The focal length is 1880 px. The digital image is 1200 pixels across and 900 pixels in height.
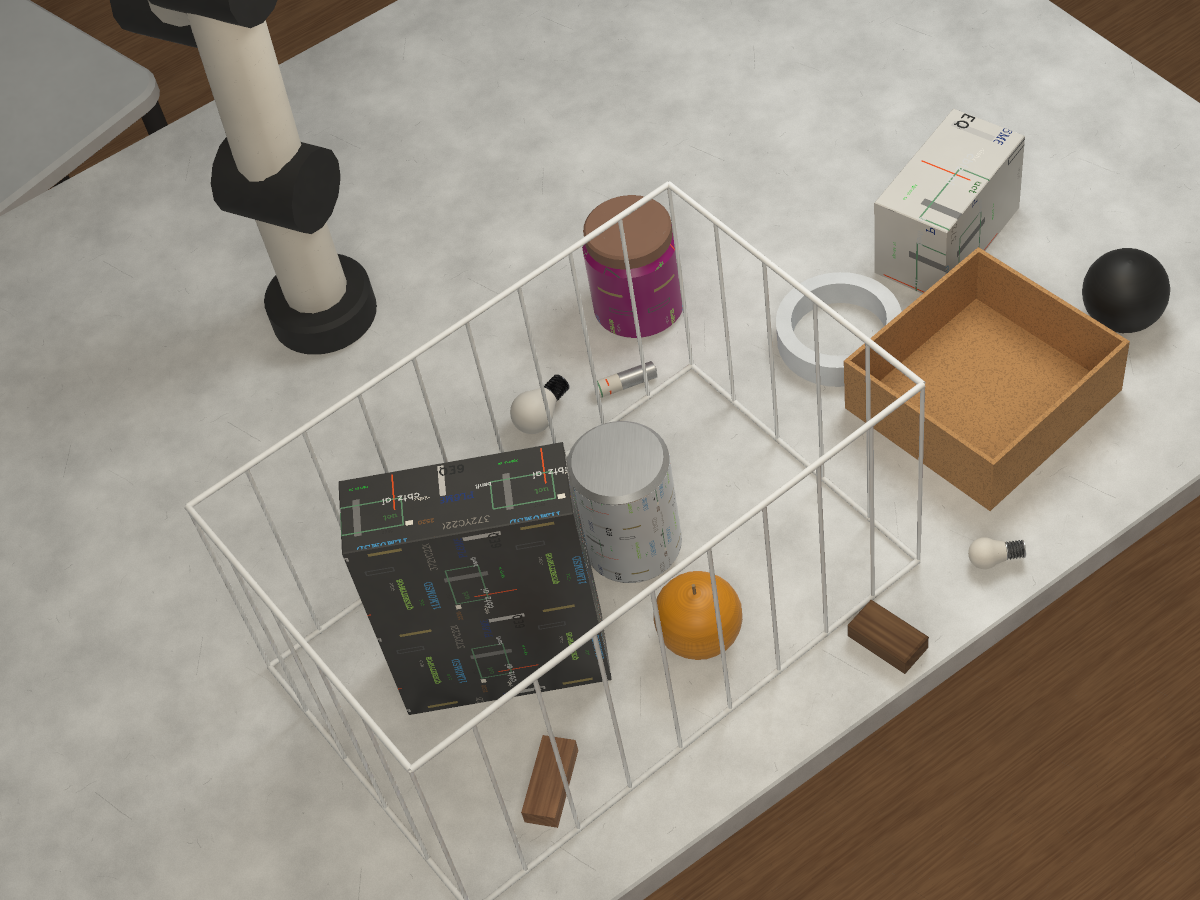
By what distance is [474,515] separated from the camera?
1195 mm

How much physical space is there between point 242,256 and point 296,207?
23.4 centimetres

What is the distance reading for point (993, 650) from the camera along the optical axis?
2272 mm

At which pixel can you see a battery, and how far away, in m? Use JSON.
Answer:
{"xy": [625, 379], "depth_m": 1.505}

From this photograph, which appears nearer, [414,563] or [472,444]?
[414,563]

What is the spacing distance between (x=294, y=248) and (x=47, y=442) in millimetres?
270

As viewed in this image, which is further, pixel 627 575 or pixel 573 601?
pixel 627 575

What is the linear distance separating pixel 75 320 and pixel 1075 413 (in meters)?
0.849

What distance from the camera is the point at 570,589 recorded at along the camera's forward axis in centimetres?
125.5

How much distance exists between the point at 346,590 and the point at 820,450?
374 mm

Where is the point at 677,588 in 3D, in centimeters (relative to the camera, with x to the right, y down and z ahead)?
(5.5, 9.8, 132.8)

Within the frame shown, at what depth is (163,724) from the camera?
1.378 m

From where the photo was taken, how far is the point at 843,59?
5.632 ft

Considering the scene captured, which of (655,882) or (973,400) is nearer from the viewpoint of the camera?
(655,882)

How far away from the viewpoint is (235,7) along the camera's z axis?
51.01 inches

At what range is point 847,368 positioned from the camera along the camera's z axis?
1.433 m

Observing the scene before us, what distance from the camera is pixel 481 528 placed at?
1.189 m

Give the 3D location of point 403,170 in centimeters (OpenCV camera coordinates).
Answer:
(-17.8, -25.3, 169.9)

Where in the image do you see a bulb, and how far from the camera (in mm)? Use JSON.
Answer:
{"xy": [994, 552], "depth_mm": 1357}
